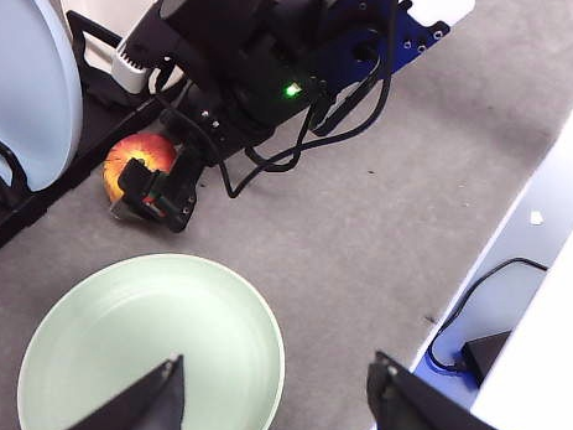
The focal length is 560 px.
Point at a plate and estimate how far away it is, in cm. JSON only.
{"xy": [149, 310], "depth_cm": 47.7}
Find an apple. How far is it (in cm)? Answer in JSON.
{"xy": [151, 149], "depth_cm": 48.9}
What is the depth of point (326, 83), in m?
0.38
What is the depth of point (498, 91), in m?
0.60
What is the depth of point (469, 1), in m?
0.33
